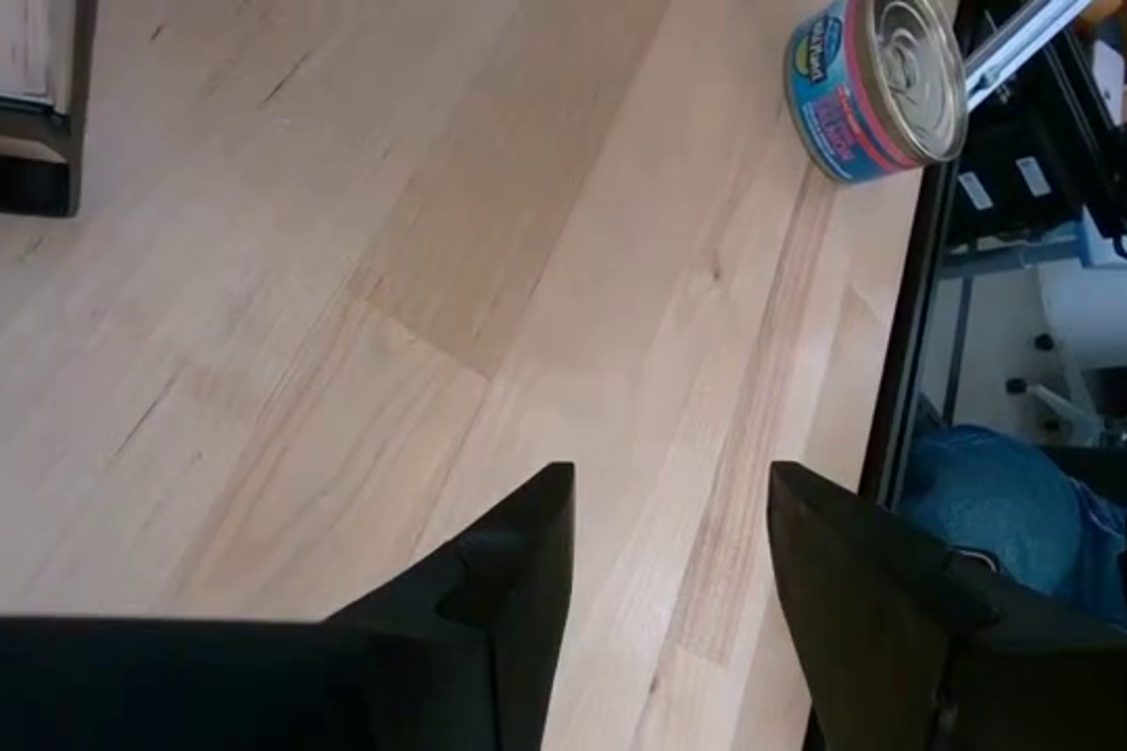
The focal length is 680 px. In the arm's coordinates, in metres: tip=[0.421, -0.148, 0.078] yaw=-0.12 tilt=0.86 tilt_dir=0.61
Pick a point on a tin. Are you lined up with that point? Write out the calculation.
Tin: pixel (875, 80)
Spot straight below the gripper: (422, 502)
Error right in the image ≈ 0.160 m
Error up in the image ≈ 0.164 m
Image right, in the arm's axes = (cos(yaw), sin(yaw)) = (cos(-0.12), sin(-0.12)) = (0.993, -0.120)
Image up, in the arm's axes = (-sin(yaw), cos(yaw)) = (0.120, 0.993)
Move = error right · image right + error up · image up = 0.160 · (0.993, -0.120) + 0.164 · (0.120, 0.993) = (0.179, 0.144) m
Goal = tip + move = (0.421, -0.148) + (0.179, 0.144) = (0.600, -0.004) m
Length of the move = √(0.179² + 0.144²) = 0.230 m
Lined up (within 0.02 m)? 0.230 ≥ 0.02, so no
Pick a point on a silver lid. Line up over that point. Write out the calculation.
Silver lid: pixel (917, 61)
Spot straight below the gripper: (422, 502)
Error right in the image ≈ 0.193 m
Error up in the image ≈ 0.186 m
Image right, in the arm's axes = (cos(yaw), sin(yaw)) = (cos(-0.12), sin(-0.12)) = (0.993, -0.120)
Image up, in the arm's axes = (-sin(yaw), cos(yaw)) = (0.120, 0.993)
Move = error right · image right + error up · image up = 0.193 · (0.993, -0.120) + 0.186 · (0.120, 0.993) = (0.214, 0.162) m
Goal = tip + move = (0.421, -0.148) + (0.214, 0.162) = (0.635, 0.014) m
Length of the move = √(0.214² + 0.162²) = 0.268 m
Lined up already (within 0.02 m)? 0.268 ≥ 0.02, so no
